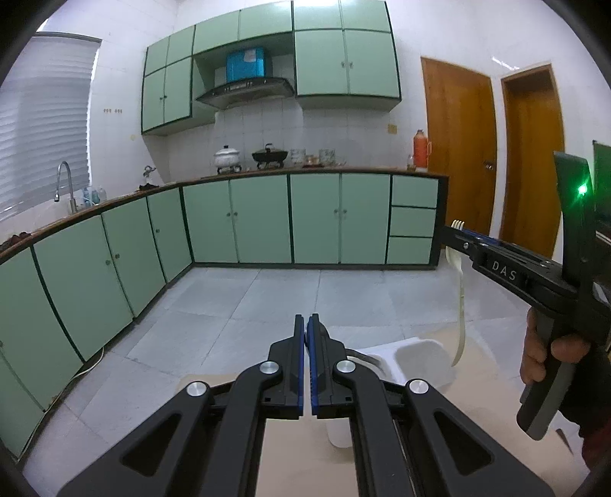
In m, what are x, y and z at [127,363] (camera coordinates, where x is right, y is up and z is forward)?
(-0.936, -0.543, 0.880)

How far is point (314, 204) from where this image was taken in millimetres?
1640

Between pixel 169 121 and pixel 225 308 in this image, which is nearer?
pixel 225 308

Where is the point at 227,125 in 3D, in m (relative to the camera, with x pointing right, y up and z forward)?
(-0.757, 1.320, 1.922)

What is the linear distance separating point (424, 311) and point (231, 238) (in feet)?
4.95

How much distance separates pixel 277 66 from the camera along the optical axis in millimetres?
1627

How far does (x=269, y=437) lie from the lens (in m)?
0.25

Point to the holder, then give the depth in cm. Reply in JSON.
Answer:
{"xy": [420, 353], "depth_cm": 24.9}

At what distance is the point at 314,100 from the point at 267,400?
6.354 ft

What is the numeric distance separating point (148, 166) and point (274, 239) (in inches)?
55.24

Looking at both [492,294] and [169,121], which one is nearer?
[492,294]

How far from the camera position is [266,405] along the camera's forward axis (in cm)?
6.7

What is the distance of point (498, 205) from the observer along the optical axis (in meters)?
1.80

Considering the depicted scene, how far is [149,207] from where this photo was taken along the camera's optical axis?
4.440 feet

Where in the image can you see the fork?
(460, 290)

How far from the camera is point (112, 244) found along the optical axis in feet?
3.29

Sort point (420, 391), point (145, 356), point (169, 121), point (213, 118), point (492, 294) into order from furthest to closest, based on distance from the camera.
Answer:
point (213, 118) → point (169, 121) → point (492, 294) → point (145, 356) → point (420, 391)

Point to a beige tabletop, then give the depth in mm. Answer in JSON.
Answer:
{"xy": [290, 459], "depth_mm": 221}

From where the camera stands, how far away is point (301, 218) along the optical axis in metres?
1.70

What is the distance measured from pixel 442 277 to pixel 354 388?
1.88 metres
